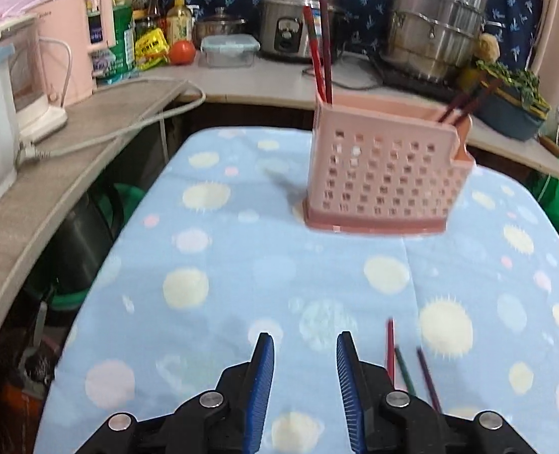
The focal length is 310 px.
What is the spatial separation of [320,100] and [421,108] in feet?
0.424

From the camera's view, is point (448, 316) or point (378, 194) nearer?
point (448, 316)

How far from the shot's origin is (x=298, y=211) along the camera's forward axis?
376 mm

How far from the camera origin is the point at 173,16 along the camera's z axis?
2.563ft

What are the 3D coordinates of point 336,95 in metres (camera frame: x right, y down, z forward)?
(0.058, -0.141, 0.305)

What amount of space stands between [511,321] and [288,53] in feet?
2.655

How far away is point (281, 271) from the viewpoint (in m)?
0.305

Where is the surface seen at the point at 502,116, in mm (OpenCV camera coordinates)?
(568, -309, 616)

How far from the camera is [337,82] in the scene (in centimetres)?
70.0

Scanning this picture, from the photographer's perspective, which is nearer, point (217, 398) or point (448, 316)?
point (217, 398)

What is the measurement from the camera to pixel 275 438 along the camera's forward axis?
188mm

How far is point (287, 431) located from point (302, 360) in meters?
0.062

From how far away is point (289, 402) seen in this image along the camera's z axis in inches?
8.26

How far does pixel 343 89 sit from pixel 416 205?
17.29 inches

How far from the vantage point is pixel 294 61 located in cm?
80.1

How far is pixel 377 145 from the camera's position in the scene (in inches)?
11.02

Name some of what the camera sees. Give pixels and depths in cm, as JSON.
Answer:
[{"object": "counter", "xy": [253, 85], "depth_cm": 62.5}, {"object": "steel stockpot", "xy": [434, 29], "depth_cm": 58.6}, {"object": "tomato", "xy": [181, 52], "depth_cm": 72.9}, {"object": "rice cooker", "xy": [299, 29], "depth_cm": 71.4}, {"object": "pink perforated utensil holder", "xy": [384, 175], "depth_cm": 30.3}]

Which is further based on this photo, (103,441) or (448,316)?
(448,316)
